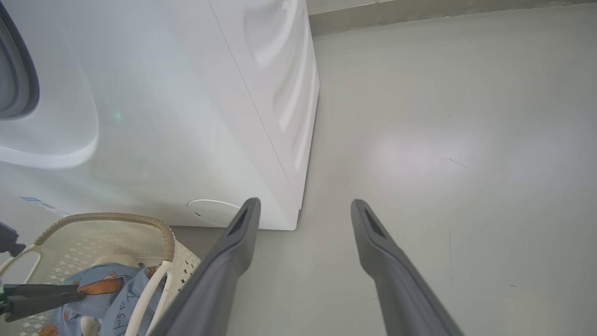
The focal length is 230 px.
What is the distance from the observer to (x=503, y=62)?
0.536 meters

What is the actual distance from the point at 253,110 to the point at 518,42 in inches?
29.68

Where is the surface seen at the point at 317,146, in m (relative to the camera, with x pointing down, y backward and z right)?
(-0.047, -0.506, 0.043)

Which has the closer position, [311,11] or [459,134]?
[459,134]

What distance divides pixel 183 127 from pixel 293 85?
22.3 cm

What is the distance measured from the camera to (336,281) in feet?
1.092

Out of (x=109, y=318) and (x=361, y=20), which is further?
(x=361, y=20)

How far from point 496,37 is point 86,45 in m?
0.864

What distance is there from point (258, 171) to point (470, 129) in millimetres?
429

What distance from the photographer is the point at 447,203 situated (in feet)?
1.191

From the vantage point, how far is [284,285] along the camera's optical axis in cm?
34.6

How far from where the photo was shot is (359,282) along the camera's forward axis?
32.4 centimetres

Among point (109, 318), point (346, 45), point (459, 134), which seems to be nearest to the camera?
point (109, 318)

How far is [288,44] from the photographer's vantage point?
340mm

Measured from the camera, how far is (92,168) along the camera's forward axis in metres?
0.288

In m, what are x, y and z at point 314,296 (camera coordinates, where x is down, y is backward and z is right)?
(0.183, -0.327, 0.023)

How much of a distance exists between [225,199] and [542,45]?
82.5 centimetres

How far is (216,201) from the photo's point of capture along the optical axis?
0.314 metres

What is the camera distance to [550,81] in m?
0.464

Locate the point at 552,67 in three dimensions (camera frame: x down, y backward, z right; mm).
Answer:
(-227, -487, 576)

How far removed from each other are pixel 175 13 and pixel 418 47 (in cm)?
71.8

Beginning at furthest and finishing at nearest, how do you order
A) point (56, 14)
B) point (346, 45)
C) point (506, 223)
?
point (346, 45)
point (506, 223)
point (56, 14)

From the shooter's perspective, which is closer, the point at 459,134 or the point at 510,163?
the point at 510,163
